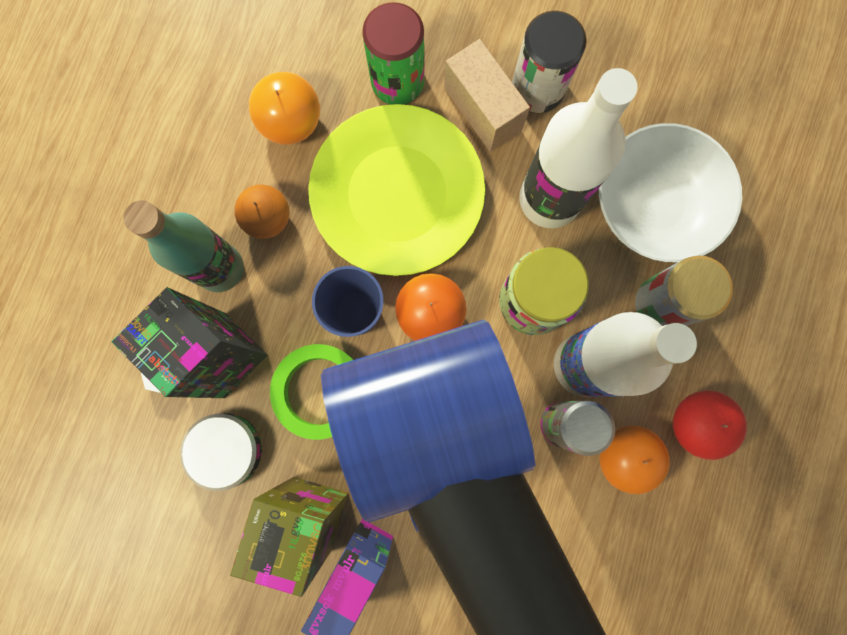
Looking at this photo, would you say the jar seen at [543, 291] is nearer to the camera than the bowl seen at [672, 193]?
A) No
B) Yes
B
Looking at this photo, would you say point [806, 591] is nearer to the camera than the bottle seen at [185, 246]?
A) Yes
B) No
B
From the bowl seen at [672, 193], how far is the bottle seen at [185, 246]?
A) 39.3 cm
B) 55.9 cm
C) 79.4 cm
D) 112.7 cm
B
Between point [591, 48] and point [541, 29], which is nearer the lens?
A) point [591, 48]
B) point [541, 29]
B
Compute the depth of point [434, 69] in camera coordinates.
A) 87.0 cm
B) 26.7 cm
C) 14.8 cm
D) 48.2 cm
A
need distance point [349, 492] to the jar seen at [543, 291]
A) 32.3 cm
B) 51.5 cm
A
